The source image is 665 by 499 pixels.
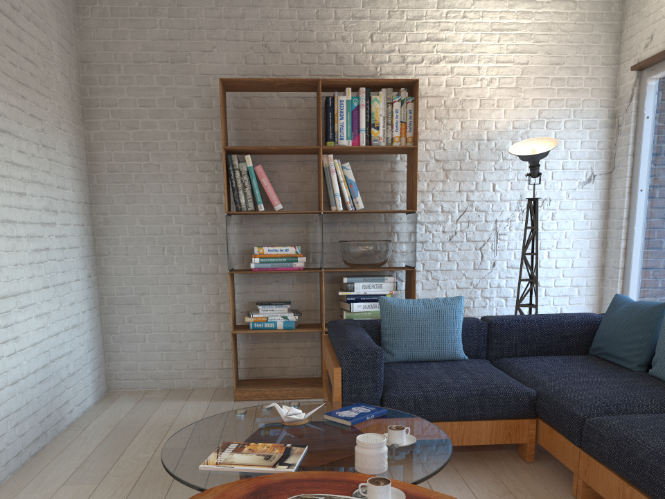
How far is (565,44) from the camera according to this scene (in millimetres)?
4775

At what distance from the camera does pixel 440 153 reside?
4728mm

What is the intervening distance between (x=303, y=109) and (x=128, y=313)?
6.55ft

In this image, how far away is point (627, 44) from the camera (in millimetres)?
4702

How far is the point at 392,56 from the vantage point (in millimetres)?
4684

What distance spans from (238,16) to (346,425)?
3.30m

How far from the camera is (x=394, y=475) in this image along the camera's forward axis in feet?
6.05

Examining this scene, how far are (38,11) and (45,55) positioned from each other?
0.77 ft

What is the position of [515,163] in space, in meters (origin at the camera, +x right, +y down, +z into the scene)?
(1.38, -0.64, 4.77)

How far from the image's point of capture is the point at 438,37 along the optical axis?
4.70m

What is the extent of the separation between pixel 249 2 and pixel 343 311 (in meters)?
2.26

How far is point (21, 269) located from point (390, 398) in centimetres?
207

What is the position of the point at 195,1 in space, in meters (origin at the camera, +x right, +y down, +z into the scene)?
(-0.95, -1.69, 4.58)

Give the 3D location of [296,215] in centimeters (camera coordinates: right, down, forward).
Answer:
(-27, -25, 466)

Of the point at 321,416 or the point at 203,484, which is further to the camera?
the point at 321,416

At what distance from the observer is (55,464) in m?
3.05

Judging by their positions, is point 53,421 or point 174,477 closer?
point 174,477

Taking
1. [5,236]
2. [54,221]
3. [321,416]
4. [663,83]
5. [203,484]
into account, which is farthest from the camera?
[663,83]

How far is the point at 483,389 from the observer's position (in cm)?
299

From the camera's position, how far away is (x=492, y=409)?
9.65 ft

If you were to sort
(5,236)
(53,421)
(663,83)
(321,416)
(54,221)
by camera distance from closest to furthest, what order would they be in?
(321,416), (5,236), (53,421), (54,221), (663,83)

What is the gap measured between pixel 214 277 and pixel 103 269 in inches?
32.3
